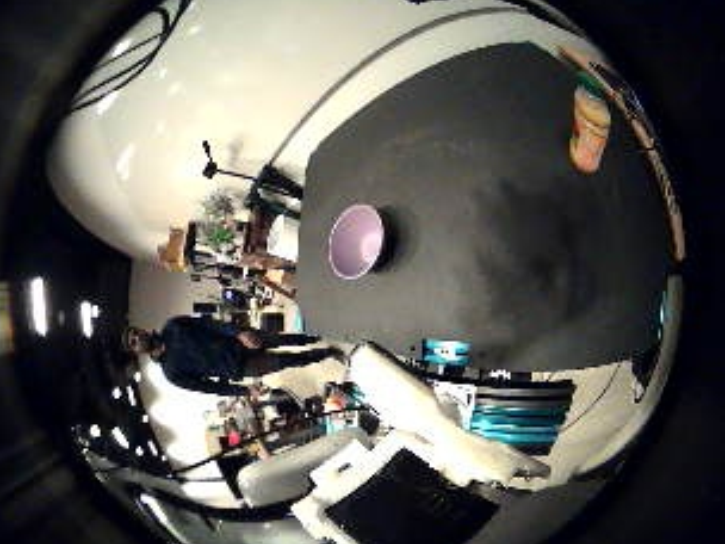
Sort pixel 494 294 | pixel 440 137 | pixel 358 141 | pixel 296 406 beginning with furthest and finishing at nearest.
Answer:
pixel 296 406 → pixel 358 141 → pixel 440 137 → pixel 494 294

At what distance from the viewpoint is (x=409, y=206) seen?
16.16 inches

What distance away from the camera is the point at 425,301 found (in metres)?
0.36

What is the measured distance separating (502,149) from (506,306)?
308 mm

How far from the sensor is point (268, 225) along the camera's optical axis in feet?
4.38

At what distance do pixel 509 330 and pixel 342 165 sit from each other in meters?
0.69

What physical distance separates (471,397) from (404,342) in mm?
218

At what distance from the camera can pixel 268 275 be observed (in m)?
2.08

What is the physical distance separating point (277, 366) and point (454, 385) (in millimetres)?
1358

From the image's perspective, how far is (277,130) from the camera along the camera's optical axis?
27.39 inches

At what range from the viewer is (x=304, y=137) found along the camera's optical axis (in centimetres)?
76.6

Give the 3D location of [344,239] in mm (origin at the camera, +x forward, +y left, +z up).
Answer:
(483, 48, 86)

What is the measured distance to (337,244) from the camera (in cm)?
47.9

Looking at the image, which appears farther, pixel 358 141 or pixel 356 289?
pixel 358 141

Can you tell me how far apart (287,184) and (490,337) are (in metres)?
1.19

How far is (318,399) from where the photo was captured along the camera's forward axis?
6.469 ft

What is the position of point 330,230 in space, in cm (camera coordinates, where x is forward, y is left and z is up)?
(61.2, 11.0, 14.4)

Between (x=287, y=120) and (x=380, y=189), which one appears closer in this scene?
(x=380, y=189)

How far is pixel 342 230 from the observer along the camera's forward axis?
0.47 metres

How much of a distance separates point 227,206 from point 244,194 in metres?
0.17

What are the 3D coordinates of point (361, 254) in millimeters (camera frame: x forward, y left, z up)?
(488, 3, 48)

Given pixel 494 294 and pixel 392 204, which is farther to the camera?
pixel 392 204

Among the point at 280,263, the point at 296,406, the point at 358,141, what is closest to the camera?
the point at 358,141
